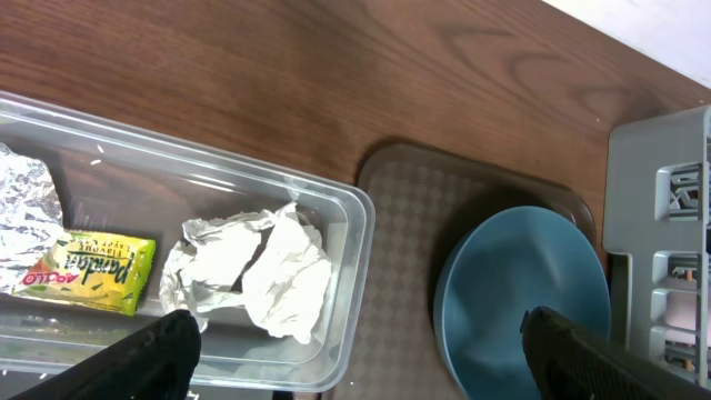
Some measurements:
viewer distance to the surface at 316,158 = 33.9 centimeters
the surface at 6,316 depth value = 24.9 centimeters
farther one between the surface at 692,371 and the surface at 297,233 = the surface at 692,371
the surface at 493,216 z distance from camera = 36.7 centimeters
